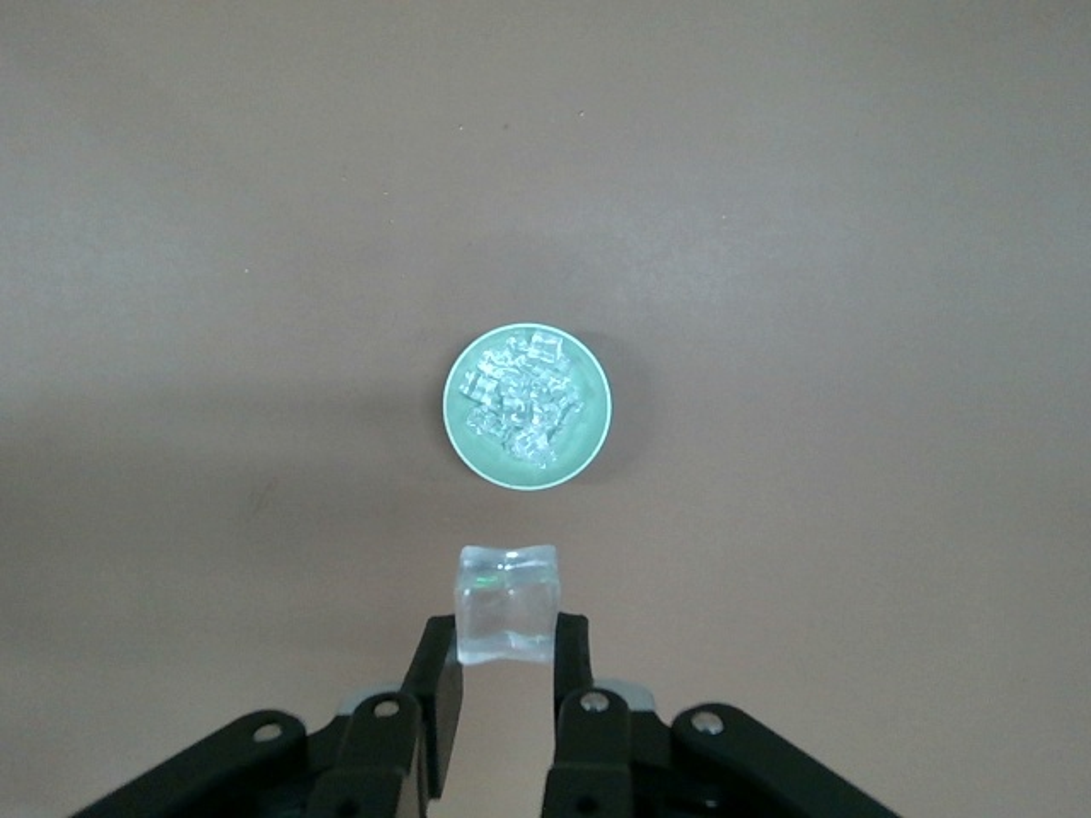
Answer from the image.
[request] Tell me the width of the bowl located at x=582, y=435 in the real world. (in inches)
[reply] Approximately 5.4 inches.
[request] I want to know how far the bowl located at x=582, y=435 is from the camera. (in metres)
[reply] Approximately 0.553 metres.
